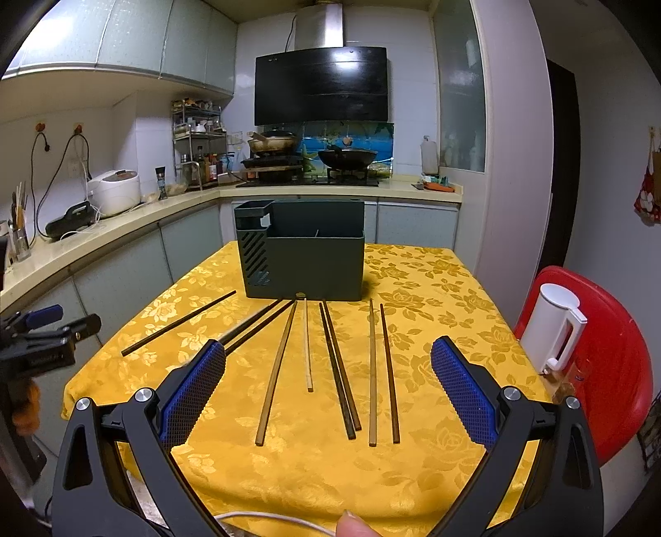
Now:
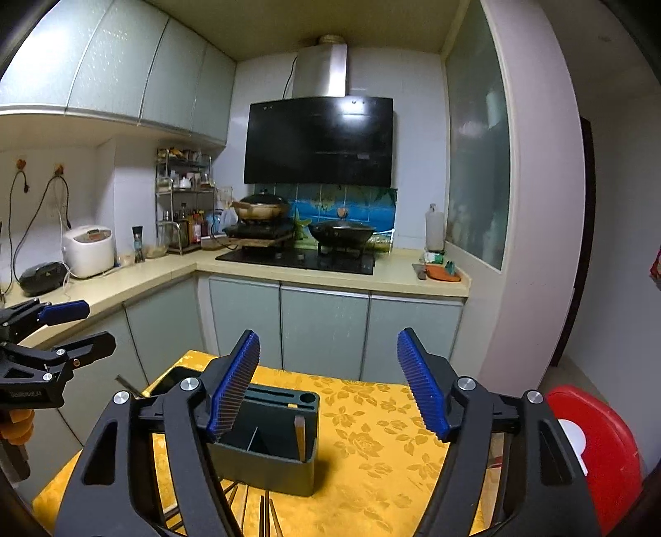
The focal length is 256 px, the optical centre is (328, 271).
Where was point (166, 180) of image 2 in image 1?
[183, 126]
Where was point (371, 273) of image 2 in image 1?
[376, 185]
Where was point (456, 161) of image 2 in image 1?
[445, 99]
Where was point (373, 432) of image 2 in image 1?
[398, 267]
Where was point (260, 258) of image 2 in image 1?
[277, 183]
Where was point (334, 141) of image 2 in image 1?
[336, 84]
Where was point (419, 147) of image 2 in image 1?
[412, 88]
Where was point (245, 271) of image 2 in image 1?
[266, 191]
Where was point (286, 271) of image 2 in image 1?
[302, 188]
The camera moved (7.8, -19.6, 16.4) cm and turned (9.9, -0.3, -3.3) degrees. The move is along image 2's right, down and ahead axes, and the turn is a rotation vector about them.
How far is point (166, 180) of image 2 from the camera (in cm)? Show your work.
In image 1: (183, 126)
Lens distortion: too large to triangulate
Estimated depth ≈ 112.4 cm
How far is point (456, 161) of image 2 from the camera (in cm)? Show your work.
In image 1: (445, 99)
Lens distortion: too large to triangulate
Estimated depth ≈ 112.4 cm
